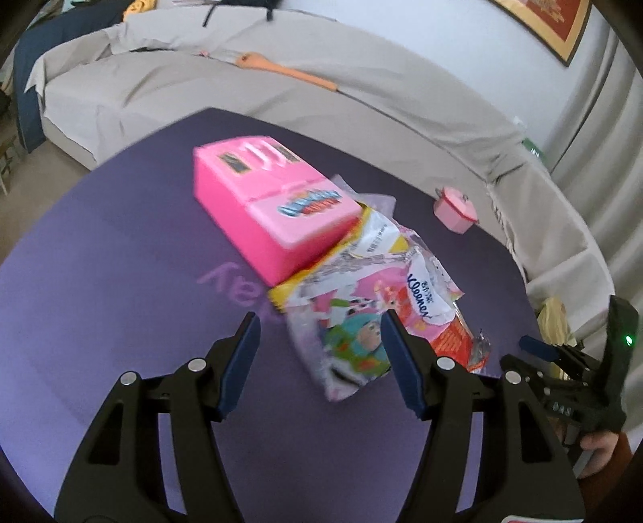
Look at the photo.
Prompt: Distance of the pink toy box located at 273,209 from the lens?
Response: Approx. 0.135 meters

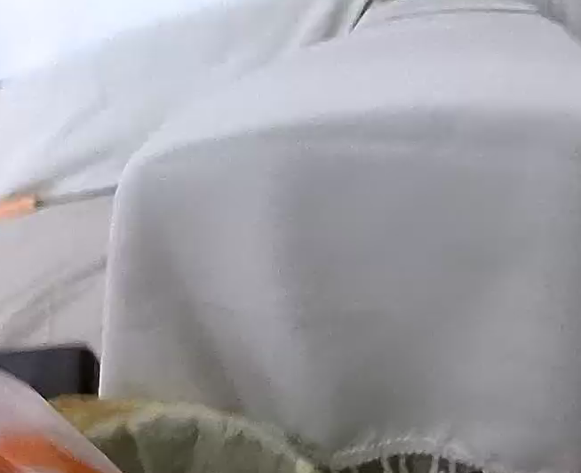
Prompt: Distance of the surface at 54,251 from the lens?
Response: Approx. 0.741 meters

